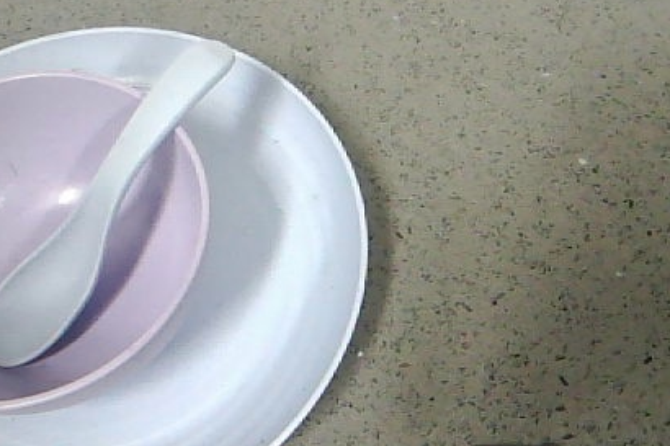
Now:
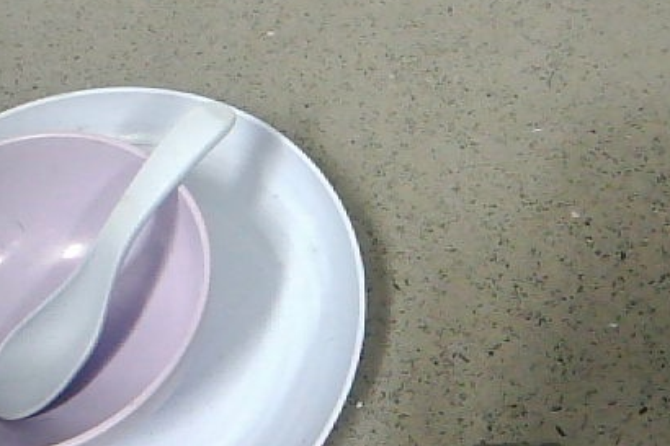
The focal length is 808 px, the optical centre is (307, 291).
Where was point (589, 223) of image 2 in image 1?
[596, 170]
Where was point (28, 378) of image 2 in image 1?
[24, 325]
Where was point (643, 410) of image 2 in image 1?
[647, 360]
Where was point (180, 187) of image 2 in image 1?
[178, 129]
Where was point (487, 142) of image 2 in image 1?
[494, 87]
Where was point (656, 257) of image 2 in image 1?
[664, 205]
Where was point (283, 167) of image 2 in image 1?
[284, 111]
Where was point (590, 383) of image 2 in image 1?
[595, 332]
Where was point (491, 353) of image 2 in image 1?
[494, 302]
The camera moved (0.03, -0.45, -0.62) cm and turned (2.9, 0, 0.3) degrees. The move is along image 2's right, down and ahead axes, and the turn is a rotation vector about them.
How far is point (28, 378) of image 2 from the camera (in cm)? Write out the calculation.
Match in image 1: (24, 325)
Lens distortion: small
With the camera's turn undone = (24, 325) rotated by (-2.9, 0, -0.3) degrees = (23, 368)
Disparity in y = 368 - 378 = -10 px
Pixels from centre = 368 - 291 = 77 px
Depth = (focal length × move down - pixels from centre × move ahead) / disparity = (808 × (-0.45) - 77 × (-0.62)) / (-10) = (-363.6 - (-47.74)) / (-10) = -315.86 / (-10) = 31.6 cm
